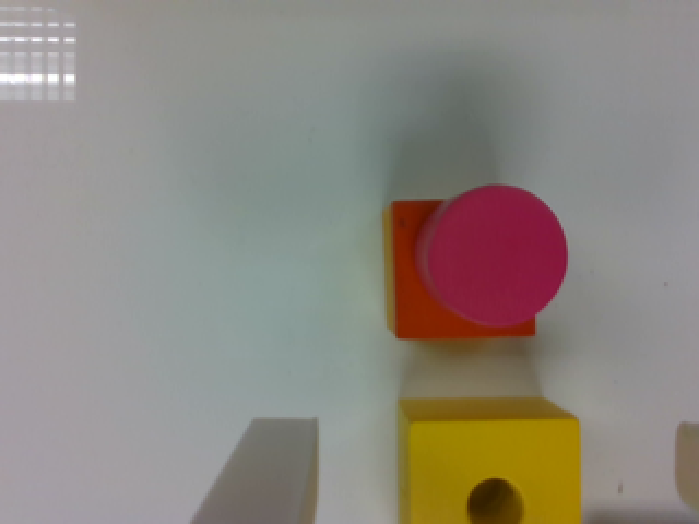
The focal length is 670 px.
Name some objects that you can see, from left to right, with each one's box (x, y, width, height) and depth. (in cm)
yellow block with hole: [400, 397, 181, 127], 19.3 cm
pink cylinder: [415, 186, 153, 141], 16.6 cm

